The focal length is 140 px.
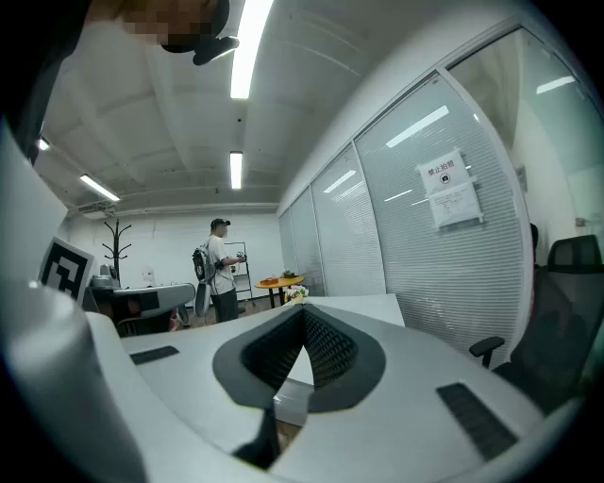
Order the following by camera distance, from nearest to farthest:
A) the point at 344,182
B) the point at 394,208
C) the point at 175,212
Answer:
the point at 394,208
the point at 344,182
the point at 175,212

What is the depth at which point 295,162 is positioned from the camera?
2919 mm

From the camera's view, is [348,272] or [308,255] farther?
[308,255]

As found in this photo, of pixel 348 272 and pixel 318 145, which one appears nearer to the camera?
pixel 348 272

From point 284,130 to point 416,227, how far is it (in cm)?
301.2

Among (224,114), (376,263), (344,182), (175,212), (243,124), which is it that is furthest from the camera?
(175,212)

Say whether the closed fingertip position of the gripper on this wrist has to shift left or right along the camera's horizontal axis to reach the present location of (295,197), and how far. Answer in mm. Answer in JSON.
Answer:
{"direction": "left", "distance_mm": 167}

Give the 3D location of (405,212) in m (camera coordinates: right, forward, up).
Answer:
(0.831, 1.018, 0.204)

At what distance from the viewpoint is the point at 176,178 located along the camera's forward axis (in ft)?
10.85

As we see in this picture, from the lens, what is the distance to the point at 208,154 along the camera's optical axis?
2870mm

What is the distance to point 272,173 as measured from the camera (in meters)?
4.05

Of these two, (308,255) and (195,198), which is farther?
(195,198)

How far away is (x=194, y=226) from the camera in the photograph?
12.327 ft

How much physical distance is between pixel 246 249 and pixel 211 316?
211.7cm

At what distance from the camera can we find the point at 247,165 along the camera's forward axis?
11.757 ft

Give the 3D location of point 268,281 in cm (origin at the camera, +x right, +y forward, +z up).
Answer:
(-70.2, 272.9, -87.7)

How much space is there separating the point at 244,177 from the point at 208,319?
410.6 centimetres

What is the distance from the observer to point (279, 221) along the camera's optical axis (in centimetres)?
451.2

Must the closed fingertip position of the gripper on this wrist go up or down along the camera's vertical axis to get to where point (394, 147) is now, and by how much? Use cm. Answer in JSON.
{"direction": "up", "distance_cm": 83.4}

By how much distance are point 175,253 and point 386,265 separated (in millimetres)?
5077

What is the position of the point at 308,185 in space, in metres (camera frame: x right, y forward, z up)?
(0.079, 2.504, 0.951)

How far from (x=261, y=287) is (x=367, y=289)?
1.85 meters

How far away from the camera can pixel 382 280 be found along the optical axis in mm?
1269

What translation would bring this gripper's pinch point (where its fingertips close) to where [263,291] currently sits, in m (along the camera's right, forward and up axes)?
(-1.225, 4.050, -1.625)

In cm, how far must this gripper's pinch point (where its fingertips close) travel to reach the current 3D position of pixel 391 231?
131.5

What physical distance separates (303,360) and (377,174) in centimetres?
151.1

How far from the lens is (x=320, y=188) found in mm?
2173
